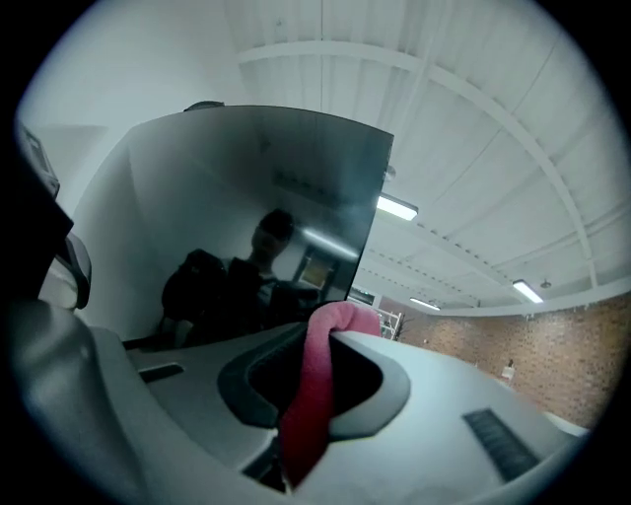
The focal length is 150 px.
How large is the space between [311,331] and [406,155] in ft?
5.529

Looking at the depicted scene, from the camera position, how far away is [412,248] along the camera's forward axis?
258.2 centimetres

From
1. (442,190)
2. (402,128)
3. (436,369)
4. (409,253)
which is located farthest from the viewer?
(409,253)

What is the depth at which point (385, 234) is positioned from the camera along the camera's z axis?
263.9cm

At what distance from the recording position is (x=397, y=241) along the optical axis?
8.654 ft

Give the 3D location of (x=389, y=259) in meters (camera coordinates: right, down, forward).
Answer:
(1.789, 0.229, 3.414)

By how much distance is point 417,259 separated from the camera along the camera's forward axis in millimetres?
2832

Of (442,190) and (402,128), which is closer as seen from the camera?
(402,128)

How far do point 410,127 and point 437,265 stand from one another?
282.6cm

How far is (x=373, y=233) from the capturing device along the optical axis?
9.209 ft

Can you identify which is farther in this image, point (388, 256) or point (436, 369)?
point (388, 256)

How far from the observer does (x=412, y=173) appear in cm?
131.2

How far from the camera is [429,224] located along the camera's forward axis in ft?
6.049

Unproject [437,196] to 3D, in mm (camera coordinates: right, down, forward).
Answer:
(1410, -629, 1406)

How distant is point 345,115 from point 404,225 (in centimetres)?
175.1

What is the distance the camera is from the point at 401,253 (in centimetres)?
294.4

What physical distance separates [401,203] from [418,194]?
0.485 meters

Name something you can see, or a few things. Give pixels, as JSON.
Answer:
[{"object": "TV", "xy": [246, 197]}, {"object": "cloth", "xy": [315, 386]}]
